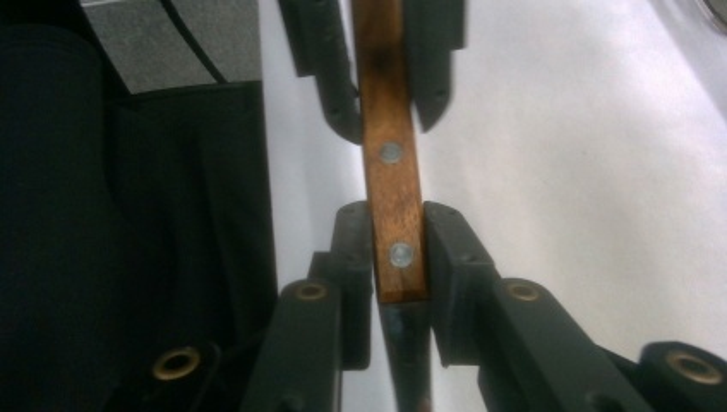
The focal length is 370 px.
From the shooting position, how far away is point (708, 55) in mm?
187

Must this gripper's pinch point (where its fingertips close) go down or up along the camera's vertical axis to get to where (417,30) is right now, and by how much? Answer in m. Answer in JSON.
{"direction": "up", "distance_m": 0.046}

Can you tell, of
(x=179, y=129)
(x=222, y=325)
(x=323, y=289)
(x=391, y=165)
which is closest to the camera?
(x=323, y=289)

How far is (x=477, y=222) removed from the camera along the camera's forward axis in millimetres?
159

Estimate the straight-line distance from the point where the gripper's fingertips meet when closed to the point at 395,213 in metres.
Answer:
0.030

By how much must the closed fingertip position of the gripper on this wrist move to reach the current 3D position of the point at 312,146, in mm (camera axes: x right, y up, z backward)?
(-32, 34, -60)

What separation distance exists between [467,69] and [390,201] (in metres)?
0.132

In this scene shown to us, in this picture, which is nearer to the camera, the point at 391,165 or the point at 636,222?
the point at 391,165

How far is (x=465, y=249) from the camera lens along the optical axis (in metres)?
0.074

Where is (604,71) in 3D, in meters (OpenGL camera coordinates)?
(0.121, 0.067, -0.185)

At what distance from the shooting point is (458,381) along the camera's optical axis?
137 mm

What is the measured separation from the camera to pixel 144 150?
22.1 cm

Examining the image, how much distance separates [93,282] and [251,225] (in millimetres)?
79

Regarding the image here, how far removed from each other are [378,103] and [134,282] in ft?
0.470

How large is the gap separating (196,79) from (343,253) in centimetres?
100.6

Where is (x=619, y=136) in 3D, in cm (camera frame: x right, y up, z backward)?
(11.9, 3.2, -17.2)

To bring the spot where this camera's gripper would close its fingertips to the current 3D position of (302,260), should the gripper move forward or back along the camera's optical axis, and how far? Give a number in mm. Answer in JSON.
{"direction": "forward", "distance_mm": 42}

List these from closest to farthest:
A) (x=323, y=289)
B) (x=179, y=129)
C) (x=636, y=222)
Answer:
(x=323, y=289)
(x=636, y=222)
(x=179, y=129)

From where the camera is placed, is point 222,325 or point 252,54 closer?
point 222,325

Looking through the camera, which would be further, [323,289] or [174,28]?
[174,28]

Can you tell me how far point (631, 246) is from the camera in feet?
0.506

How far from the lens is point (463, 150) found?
0.171m

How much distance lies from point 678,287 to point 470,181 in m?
0.091

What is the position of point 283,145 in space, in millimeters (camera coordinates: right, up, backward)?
(-37, 28, -173)

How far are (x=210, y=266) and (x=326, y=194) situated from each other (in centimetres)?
7.9

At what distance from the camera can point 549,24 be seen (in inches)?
7.71

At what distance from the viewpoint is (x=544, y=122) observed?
175 millimetres
